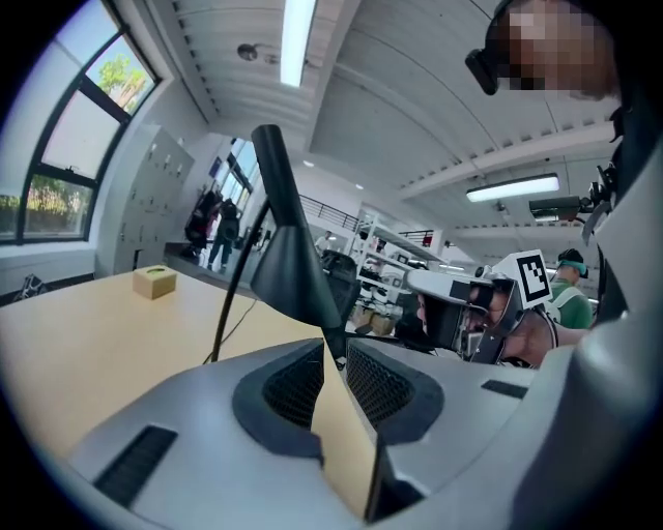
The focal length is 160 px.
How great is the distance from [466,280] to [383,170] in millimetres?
2821

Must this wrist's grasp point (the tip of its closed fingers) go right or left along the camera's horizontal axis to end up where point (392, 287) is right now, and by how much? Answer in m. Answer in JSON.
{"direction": "right", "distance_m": 1.000}

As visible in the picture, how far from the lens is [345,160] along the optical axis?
8.027ft

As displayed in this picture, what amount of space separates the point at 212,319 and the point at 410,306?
2406mm

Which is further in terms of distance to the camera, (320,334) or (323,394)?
(320,334)

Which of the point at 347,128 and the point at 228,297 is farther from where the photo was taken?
the point at 347,128

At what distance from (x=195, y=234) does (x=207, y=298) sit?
8.055 feet

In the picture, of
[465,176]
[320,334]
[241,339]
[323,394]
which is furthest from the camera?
[465,176]

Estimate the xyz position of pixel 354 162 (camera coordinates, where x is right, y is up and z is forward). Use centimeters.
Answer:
(38.5, 174.8, 240.4)

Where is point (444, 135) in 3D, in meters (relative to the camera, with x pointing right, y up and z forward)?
(1.251, 1.431, 1.217)

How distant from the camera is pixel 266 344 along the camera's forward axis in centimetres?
48.1

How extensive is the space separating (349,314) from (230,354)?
30.20 inches

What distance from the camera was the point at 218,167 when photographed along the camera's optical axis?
263.0cm

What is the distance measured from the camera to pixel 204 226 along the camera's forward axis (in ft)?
7.381

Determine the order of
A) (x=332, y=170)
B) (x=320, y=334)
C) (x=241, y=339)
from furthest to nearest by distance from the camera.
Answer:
(x=332, y=170), (x=320, y=334), (x=241, y=339)

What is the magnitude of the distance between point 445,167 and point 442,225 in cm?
186.1

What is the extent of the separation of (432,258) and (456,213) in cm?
106.7

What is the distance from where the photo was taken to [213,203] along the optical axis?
226.7cm

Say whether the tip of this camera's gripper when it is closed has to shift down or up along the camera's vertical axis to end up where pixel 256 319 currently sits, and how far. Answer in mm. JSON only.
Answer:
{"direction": "down", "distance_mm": 190}

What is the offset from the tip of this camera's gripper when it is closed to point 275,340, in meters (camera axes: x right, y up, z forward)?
(-0.220, -0.231, 0.415)

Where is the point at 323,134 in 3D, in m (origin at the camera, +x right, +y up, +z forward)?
(-0.127, 1.907, 1.915)

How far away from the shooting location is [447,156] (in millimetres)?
1506

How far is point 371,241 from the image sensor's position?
7.258ft

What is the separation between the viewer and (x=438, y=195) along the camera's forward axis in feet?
7.731

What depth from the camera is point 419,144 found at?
5.023ft

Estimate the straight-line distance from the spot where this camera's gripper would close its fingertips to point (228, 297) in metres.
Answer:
0.176

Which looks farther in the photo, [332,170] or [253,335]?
[332,170]
